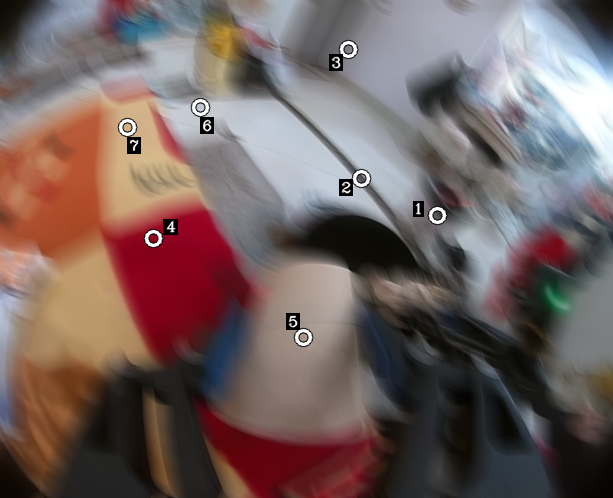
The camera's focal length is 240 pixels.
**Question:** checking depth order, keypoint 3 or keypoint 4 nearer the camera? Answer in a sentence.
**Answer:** It's keypoint 4.

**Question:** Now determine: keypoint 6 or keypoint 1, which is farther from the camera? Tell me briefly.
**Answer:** Keypoint 6.

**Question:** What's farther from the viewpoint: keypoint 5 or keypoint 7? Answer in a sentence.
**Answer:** Keypoint 7 is the farther one.

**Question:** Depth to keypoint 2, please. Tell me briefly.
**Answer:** Looks like 130.5 cm.

